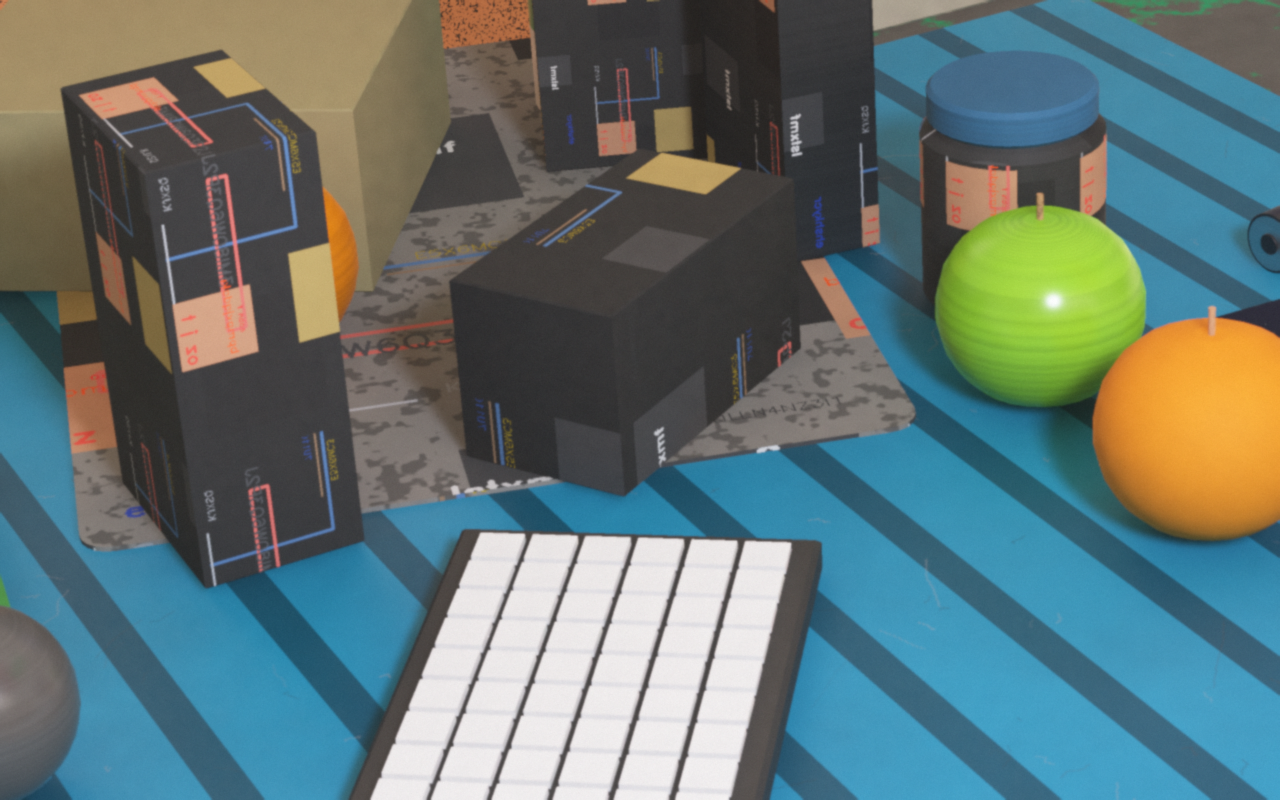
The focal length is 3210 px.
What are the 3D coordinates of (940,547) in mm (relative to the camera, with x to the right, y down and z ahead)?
(107, 53, 1145)

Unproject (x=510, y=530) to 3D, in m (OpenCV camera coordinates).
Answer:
(-0.046, 0.047, 1.147)

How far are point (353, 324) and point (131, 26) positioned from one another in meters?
0.190

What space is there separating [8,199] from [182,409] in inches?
11.02

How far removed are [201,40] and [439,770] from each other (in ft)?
1.586

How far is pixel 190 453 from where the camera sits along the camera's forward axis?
3.680ft

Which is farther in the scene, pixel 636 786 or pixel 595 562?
pixel 595 562

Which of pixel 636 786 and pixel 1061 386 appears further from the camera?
pixel 1061 386

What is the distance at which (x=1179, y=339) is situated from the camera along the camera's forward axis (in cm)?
111.5

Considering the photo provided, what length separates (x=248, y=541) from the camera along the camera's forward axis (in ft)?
3.763

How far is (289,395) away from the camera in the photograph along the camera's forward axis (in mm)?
1131

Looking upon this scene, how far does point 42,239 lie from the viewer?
53.66 inches

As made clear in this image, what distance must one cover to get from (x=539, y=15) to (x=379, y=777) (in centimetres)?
49.7

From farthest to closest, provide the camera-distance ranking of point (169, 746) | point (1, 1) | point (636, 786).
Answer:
1. point (1, 1)
2. point (169, 746)
3. point (636, 786)

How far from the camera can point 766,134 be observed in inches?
52.89

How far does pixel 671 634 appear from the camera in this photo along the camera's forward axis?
107.3 cm

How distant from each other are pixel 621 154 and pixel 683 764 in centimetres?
49.5

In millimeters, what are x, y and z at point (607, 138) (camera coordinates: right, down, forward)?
(-15, -118, 1447)

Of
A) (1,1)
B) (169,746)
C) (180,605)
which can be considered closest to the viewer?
(169,746)

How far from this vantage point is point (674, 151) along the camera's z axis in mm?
1453

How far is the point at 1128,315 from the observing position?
1.201 m

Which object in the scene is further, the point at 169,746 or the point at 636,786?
the point at 169,746

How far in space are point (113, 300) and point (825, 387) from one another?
0.281 meters
